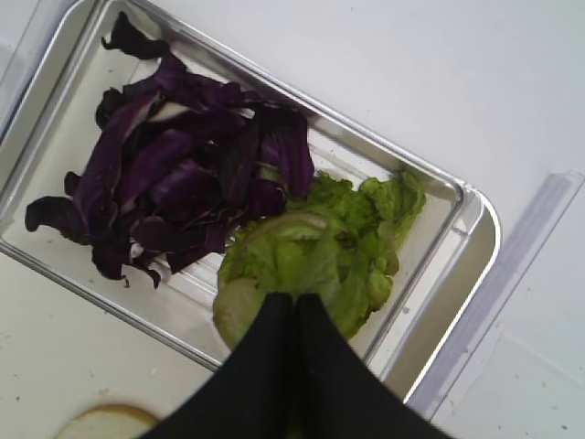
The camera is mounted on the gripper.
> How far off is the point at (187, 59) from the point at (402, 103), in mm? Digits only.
122
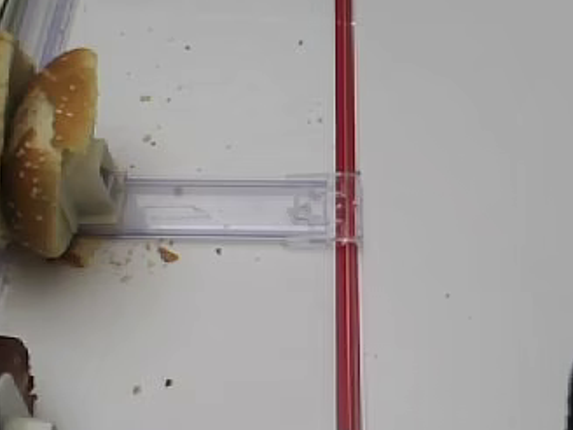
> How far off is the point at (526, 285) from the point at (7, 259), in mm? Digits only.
238
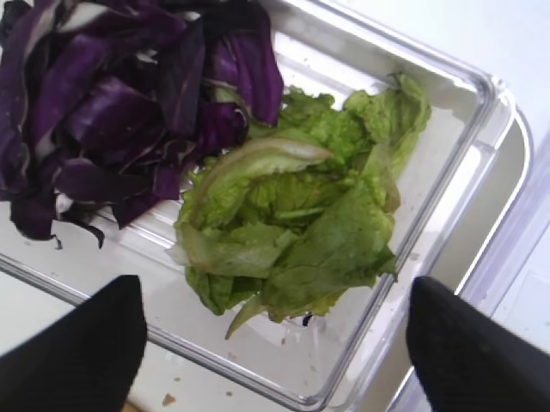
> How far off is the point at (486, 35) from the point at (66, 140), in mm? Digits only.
178
